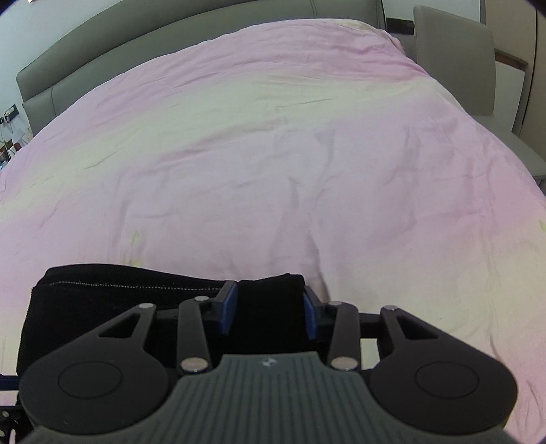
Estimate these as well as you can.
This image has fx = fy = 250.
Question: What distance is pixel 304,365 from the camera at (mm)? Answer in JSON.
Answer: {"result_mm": 55}

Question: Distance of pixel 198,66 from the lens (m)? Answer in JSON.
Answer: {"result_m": 0.535}

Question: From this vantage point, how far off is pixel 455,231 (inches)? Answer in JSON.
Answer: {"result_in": 8.2}

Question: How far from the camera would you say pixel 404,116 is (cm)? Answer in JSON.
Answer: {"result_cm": 31.6}

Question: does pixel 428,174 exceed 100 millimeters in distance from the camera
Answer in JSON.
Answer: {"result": true}

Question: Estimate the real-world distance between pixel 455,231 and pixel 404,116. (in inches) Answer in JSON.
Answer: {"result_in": 8.0}

